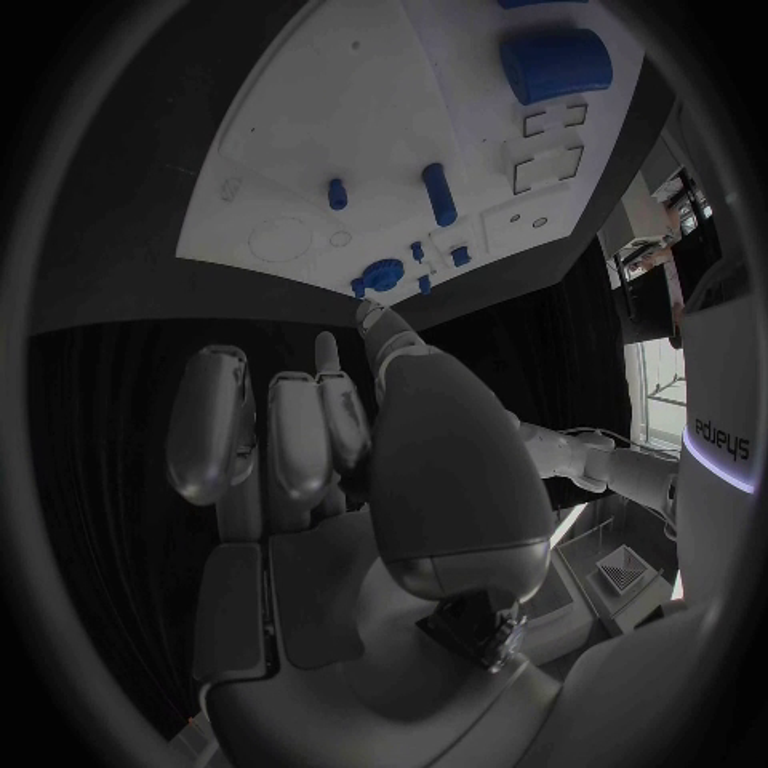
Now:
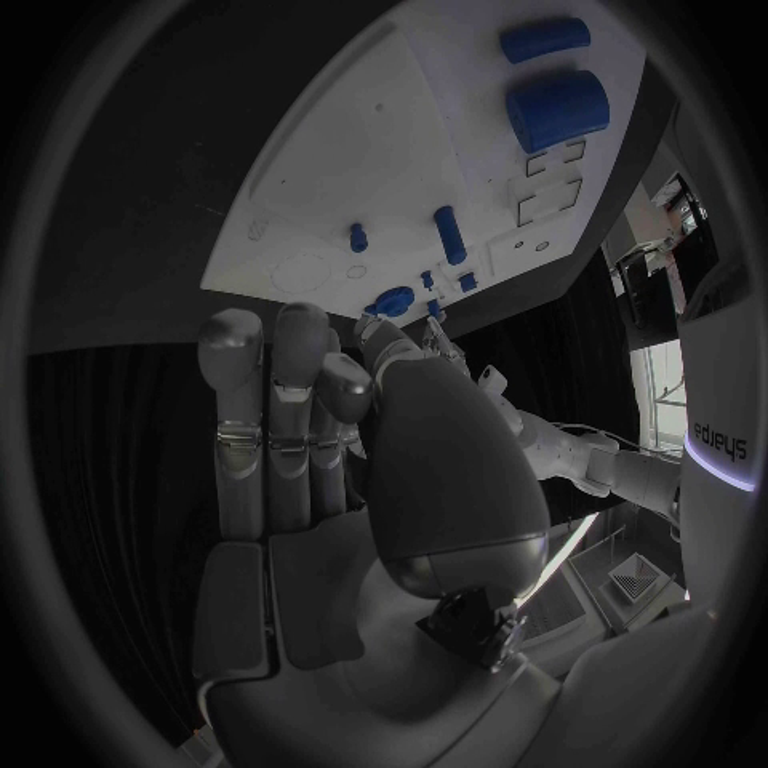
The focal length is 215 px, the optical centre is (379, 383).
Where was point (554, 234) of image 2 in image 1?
[552, 209]
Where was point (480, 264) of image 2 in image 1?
[474, 237]
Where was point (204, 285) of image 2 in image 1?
[179, 253]
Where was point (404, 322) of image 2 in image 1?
[394, 299]
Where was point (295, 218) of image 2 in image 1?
[268, 172]
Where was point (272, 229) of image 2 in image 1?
[247, 188]
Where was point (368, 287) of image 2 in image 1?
[354, 257]
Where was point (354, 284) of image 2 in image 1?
[338, 253]
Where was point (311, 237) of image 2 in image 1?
[289, 197]
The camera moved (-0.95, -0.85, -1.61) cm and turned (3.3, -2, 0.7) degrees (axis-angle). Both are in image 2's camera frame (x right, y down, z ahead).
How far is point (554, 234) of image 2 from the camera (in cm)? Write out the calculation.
Match in image 1: (552, 209)
Lens distortion: too large to triangulate
Depth by eye ≈ 20.4 cm
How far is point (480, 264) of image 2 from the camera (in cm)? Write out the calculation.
Match in image 1: (474, 237)
Lens distortion: too large to triangulate
Depth by eye ≈ 26.3 cm
